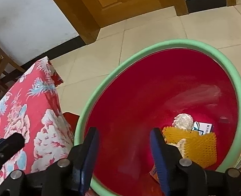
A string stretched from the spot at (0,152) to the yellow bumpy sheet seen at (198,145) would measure 347mm.
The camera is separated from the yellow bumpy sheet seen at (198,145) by 316mm.
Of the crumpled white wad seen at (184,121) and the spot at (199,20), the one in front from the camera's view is the crumpled white wad seen at (184,121).
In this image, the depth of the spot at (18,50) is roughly 1648mm.
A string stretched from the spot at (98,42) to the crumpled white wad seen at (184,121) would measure 1262mm.
